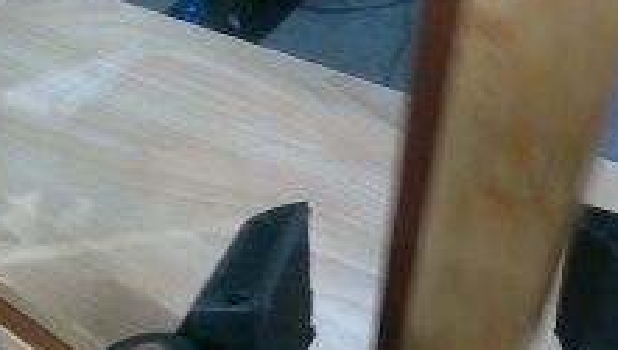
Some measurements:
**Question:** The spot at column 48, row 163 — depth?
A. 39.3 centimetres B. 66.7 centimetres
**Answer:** A.

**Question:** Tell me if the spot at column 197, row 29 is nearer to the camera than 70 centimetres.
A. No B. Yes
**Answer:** B.

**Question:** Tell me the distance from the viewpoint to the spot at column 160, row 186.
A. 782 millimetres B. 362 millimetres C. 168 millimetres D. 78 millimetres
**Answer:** B.

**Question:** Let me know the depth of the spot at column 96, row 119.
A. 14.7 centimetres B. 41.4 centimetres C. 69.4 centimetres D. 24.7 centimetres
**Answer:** B.

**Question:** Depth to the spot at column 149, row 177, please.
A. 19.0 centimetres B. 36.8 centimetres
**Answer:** B.

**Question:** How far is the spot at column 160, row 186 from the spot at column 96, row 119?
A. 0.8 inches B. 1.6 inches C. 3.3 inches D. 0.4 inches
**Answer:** C.

